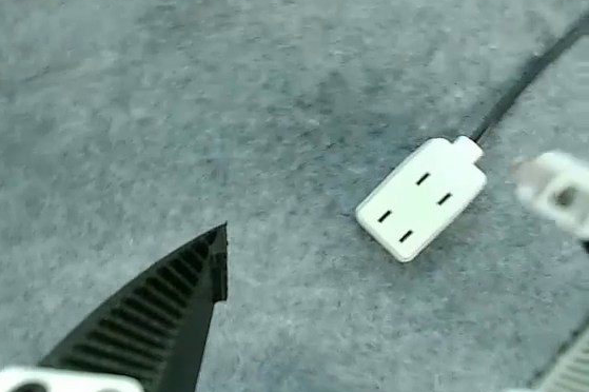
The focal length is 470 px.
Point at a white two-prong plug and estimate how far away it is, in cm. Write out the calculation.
Pixel: (433, 185)
Edge pixels: (378, 240), (475, 143)
Apparent size = sqrt((475 - 378)^2 + (240 - 143)^2) = 137 px
Actual size ≈ 5.7 cm
Depth = focal length * actual size / apparent size = 470 * 5.7 / 137 = 19.6 cm
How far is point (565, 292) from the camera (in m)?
0.203
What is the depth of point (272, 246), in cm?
22.5
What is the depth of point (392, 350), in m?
0.217
